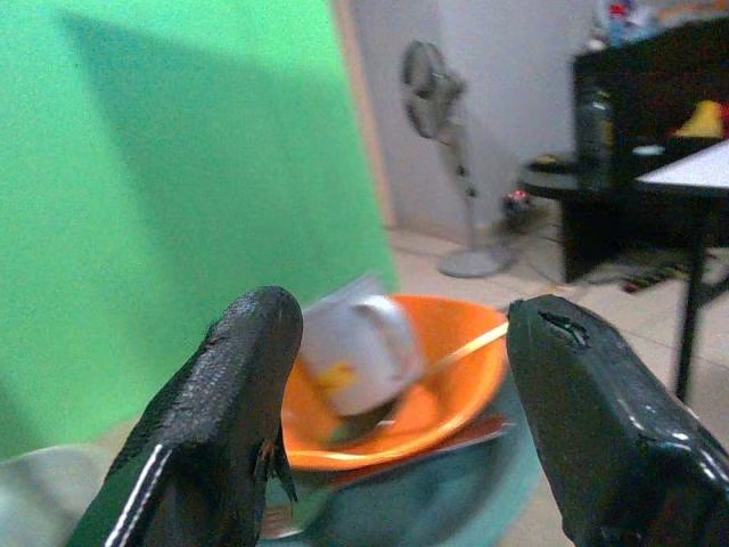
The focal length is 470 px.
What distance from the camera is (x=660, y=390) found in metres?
0.066

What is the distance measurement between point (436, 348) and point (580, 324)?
0.852ft

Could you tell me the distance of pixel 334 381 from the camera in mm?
293

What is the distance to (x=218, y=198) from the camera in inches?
16.62

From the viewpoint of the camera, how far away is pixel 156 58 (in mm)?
376

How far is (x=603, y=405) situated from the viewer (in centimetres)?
6.5

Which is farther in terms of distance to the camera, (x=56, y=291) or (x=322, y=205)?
(x=322, y=205)

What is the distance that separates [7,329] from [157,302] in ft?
0.362

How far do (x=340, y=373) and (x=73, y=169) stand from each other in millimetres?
270

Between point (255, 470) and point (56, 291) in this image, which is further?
point (56, 291)

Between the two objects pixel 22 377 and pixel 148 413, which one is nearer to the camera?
pixel 148 413

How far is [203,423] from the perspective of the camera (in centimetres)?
6.0

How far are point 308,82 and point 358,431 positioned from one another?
31.8cm

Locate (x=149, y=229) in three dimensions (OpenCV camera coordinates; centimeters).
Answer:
(-19.2, -3.9, 40.0)

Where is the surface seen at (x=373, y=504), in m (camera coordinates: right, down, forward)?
(0.000, 0.126, 0.255)

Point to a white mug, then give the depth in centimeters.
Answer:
(355, 349), 29.4 centimeters

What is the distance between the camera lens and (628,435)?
61mm

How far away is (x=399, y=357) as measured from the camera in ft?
1.005

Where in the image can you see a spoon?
(467,349)
